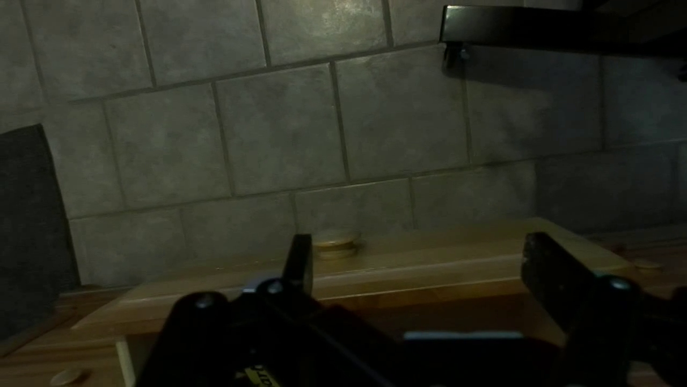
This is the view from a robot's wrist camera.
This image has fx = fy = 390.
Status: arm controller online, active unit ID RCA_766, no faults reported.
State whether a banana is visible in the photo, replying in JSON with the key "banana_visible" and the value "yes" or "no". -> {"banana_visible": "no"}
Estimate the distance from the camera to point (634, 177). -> About 0.94 metres from the camera.
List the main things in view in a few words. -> tiled floor, open wooden drawer, round knobs, dark mat, black gripper, black furniture leg
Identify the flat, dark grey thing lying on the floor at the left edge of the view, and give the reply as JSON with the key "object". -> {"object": "mat"}
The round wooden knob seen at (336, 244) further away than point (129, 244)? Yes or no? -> no
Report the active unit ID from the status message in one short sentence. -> The active unit ID is RCA_766.
